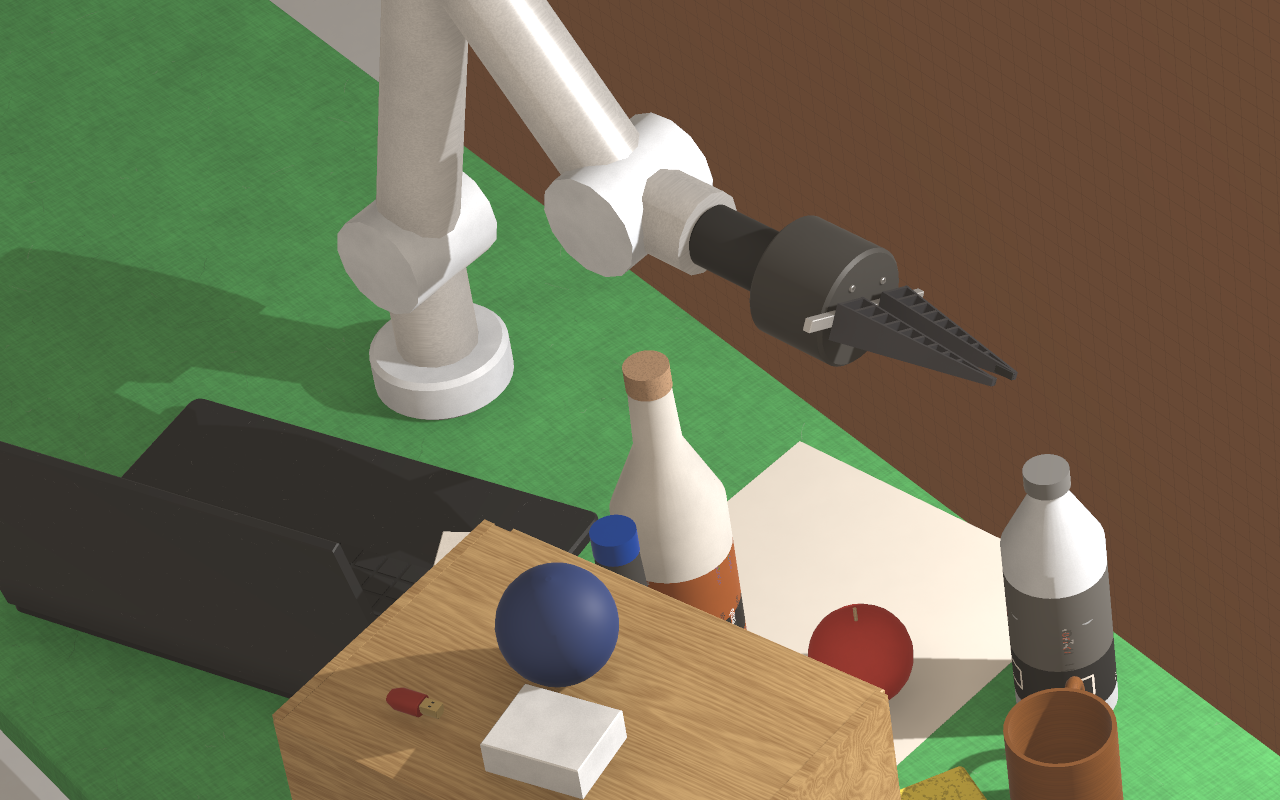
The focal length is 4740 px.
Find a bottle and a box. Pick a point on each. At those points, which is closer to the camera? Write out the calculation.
Bottle: pixel (1057, 588), depth ≈ 303.2 cm
Box: pixel (553, 741), depth ≈ 271.2 cm
Comparison: 271.2 < 303.2
Closer to the camera: box
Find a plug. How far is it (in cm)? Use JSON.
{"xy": [414, 703], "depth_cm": 276.9}
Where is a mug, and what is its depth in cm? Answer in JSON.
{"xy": [1063, 746], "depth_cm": 305.2}
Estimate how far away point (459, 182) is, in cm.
333.8
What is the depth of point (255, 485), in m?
3.39
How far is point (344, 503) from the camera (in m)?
3.36
